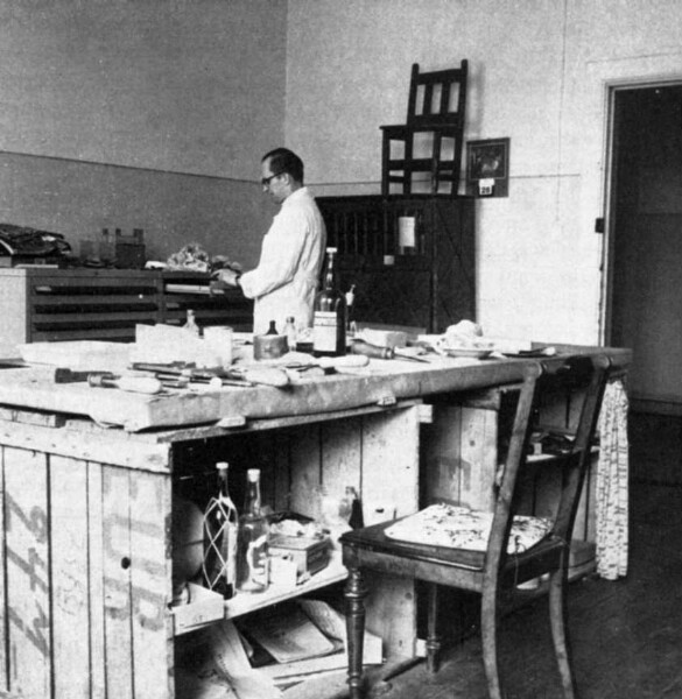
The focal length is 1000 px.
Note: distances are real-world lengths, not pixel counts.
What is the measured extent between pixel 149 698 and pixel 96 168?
4.68m

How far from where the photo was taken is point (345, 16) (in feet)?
24.3

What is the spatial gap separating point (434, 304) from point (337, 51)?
233 centimetres

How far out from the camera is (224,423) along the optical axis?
239 centimetres

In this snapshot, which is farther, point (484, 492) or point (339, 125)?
point (339, 125)

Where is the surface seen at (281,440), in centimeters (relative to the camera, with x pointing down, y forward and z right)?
(30, 327, -19)

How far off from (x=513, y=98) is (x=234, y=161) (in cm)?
210

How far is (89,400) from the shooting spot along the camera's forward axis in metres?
2.30

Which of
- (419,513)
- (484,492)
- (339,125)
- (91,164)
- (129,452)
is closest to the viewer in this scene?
(129,452)

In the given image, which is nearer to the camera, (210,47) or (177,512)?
(177,512)

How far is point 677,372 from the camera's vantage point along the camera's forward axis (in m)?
8.71

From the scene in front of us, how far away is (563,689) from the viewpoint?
2715mm

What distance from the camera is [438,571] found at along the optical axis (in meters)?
2.47

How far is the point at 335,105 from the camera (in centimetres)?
751

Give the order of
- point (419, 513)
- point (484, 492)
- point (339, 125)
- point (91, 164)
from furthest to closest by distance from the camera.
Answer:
1. point (339, 125)
2. point (91, 164)
3. point (484, 492)
4. point (419, 513)

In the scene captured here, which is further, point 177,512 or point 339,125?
point 339,125

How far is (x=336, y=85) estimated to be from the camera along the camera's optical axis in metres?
7.50

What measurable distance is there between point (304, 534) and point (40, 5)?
442cm

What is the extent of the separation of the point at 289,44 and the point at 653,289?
382 cm

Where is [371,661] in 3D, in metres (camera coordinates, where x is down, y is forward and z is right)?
(0.95, 3.04, 0.09)

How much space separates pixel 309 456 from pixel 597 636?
1.17m

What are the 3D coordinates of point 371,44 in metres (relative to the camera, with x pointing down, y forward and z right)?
(-2.23, 7.28, 0.22)

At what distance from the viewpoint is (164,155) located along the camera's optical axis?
6836mm
